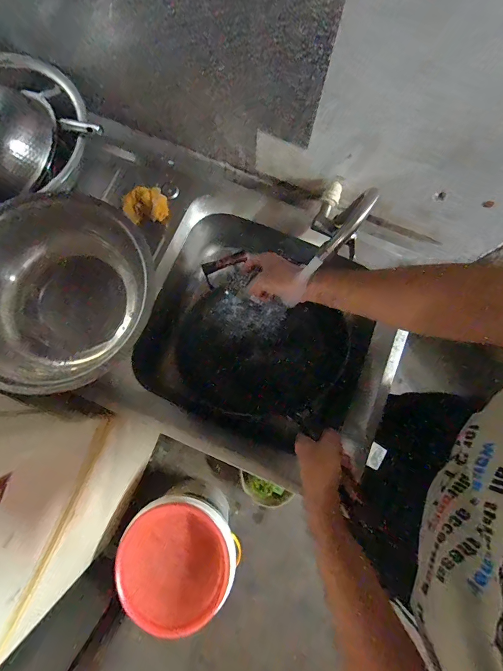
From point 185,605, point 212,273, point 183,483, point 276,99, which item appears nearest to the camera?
point 276,99

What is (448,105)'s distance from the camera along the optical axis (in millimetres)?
401

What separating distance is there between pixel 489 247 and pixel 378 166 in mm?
267

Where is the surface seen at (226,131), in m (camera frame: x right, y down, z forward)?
(-0.047, -0.384, 0.608)

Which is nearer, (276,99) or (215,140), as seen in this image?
(276,99)

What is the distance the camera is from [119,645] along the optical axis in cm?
132.8

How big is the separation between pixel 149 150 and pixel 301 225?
373mm

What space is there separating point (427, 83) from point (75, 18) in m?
0.57

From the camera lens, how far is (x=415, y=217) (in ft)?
2.06

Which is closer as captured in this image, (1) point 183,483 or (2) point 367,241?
(2) point 367,241

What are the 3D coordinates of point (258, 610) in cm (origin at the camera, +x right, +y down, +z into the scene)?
(2.2, 101.3, 131.7)

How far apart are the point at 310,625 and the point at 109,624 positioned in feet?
2.50

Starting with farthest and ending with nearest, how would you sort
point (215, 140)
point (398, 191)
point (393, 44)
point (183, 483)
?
point (183, 483), point (215, 140), point (398, 191), point (393, 44)

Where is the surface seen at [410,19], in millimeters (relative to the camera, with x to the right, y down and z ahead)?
(159, -318, 324)

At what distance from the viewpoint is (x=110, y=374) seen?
0.59 meters

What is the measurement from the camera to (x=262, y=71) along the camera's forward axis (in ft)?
1.52

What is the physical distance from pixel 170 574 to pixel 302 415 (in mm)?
734

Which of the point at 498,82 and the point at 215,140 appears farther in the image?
the point at 215,140

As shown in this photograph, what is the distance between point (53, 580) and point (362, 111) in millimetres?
1181

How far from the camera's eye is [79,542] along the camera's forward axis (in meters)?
0.95

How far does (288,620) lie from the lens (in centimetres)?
133.1

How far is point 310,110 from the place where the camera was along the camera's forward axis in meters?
0.49

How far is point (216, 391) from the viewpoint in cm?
69.8
